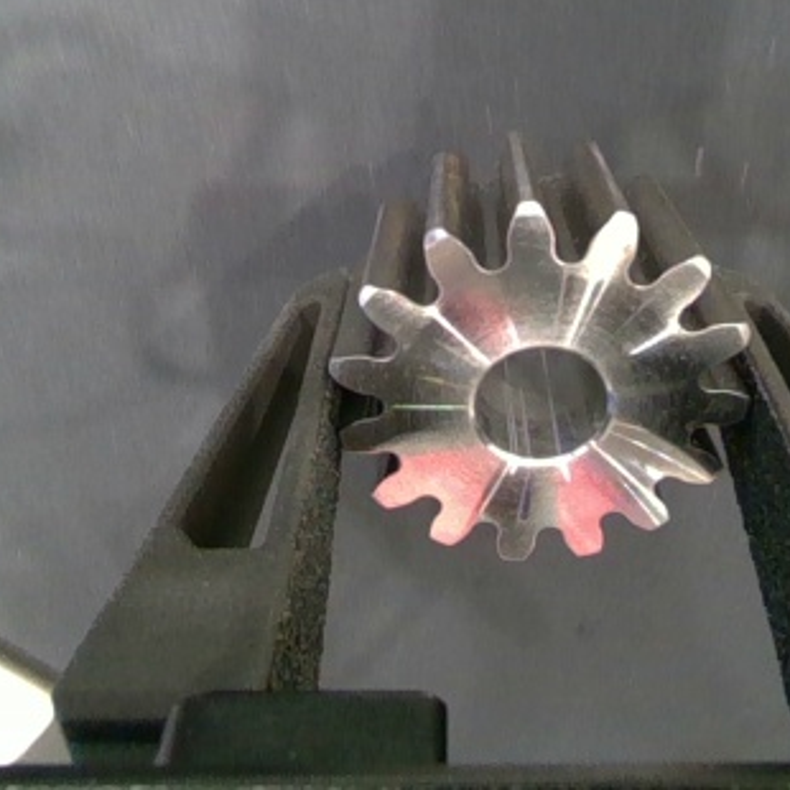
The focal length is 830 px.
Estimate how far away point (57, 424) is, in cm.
18.6
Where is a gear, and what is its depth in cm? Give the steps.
Pixel: (541, 378)
Opposite edges: (436, 538), (637, 227)
Size in pixels = √((637 − 436)² + (538 − 227)²) = 370 px
Actual size ≈ 4.6 cm
Distance = focal length × actual size / size in pixels = 830 × 4.6 / 370 = 10.3 cm
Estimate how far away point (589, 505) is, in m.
0.104
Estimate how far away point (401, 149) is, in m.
0.155
